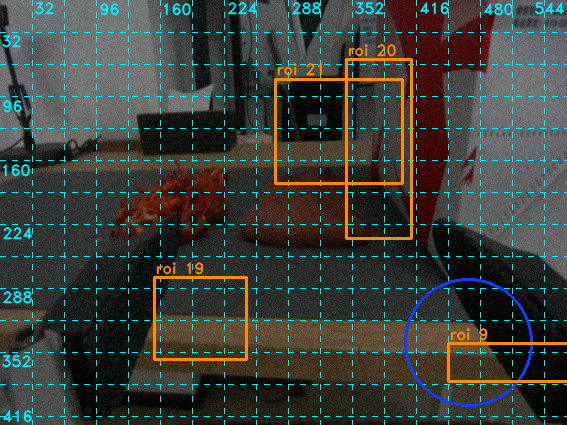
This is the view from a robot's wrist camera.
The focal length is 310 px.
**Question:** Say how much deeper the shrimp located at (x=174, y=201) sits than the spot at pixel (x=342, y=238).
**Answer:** about 64 mm

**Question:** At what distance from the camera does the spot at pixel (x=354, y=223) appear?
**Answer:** about 338 mm

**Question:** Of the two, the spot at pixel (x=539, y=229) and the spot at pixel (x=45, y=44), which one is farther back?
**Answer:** the spot at pixel (x=45, y=44)

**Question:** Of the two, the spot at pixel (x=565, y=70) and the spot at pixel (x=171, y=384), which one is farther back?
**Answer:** the spot at pixel (x=171, y=384)

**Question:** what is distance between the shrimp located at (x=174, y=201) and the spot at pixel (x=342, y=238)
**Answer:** about 215 mm

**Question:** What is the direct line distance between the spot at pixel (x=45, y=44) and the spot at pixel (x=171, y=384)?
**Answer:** about 909 mm

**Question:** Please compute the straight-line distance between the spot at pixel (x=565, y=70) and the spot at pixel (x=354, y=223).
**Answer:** about 191 mm

